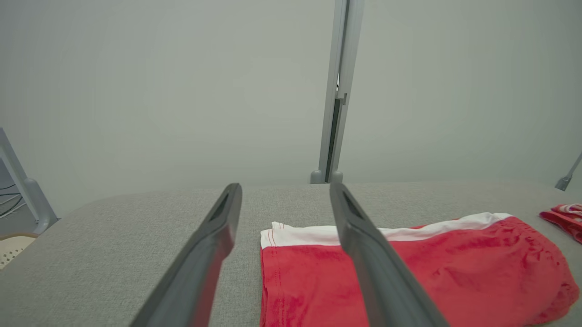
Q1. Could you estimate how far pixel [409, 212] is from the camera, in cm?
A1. 37.5 cm

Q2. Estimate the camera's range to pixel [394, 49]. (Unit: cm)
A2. 62.9 cm

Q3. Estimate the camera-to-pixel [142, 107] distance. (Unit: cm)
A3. 63.8 cm

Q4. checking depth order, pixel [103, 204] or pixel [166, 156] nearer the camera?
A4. Pixel [103, 204]

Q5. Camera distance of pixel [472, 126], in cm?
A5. 75.9 cm

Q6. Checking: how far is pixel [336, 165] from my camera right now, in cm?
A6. 79.9 cm

